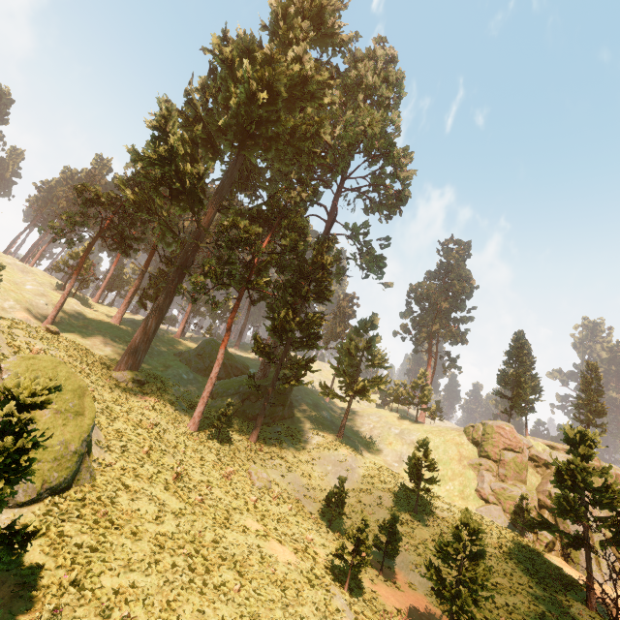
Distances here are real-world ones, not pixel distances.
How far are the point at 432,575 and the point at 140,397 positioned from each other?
2411cm

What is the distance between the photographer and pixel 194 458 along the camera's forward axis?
21.7 metres

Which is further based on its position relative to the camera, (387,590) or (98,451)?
(387,590)

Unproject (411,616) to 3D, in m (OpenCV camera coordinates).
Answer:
(5.29, 16.01, 16.19)

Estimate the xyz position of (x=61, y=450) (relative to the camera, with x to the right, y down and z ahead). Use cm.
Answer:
(-1031, 585, 1287)

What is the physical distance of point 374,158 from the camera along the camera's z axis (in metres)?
40.4

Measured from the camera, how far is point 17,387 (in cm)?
823

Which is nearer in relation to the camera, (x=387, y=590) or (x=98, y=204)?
(x=387, y=590)

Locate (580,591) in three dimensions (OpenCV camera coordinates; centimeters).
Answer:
(1919, 1994, 2197)

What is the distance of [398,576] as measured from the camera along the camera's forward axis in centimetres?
1978

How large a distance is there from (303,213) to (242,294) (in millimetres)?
11732

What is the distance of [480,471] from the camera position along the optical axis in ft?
118

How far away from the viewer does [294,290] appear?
34.7 m

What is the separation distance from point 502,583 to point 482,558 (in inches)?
373

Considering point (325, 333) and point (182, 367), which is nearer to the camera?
point (182, 367)

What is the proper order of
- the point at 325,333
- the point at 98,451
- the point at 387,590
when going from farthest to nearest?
the point at 325,333 → the point at 387,590 → the point at 98,451

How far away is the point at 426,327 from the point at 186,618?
64.5 meters

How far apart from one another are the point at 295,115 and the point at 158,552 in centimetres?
4425

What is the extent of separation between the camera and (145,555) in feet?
39.8

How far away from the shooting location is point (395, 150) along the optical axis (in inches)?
1463

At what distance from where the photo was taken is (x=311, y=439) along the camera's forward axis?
35625 millimetres

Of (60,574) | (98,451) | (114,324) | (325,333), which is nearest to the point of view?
(60,574)

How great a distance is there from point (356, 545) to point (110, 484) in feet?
42.4
